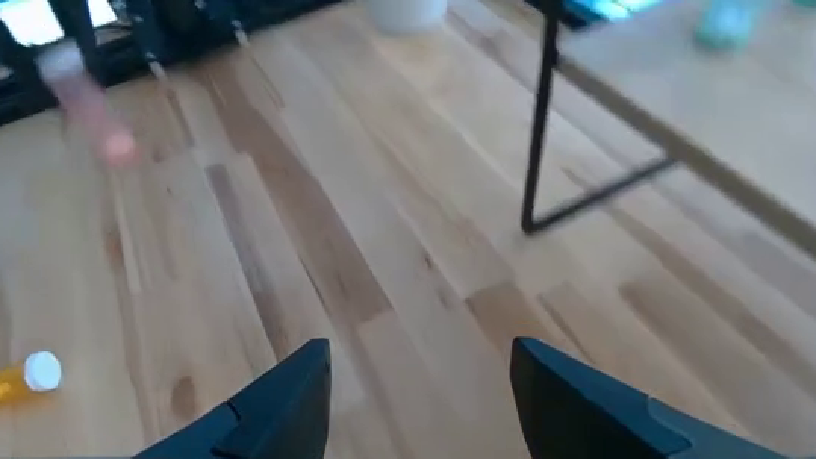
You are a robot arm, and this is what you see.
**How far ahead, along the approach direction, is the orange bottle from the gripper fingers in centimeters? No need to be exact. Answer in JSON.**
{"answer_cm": 18}

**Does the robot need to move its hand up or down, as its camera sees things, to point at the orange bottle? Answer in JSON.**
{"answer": "down"}

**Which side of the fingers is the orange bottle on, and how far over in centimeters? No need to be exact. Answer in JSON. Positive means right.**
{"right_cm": -25}

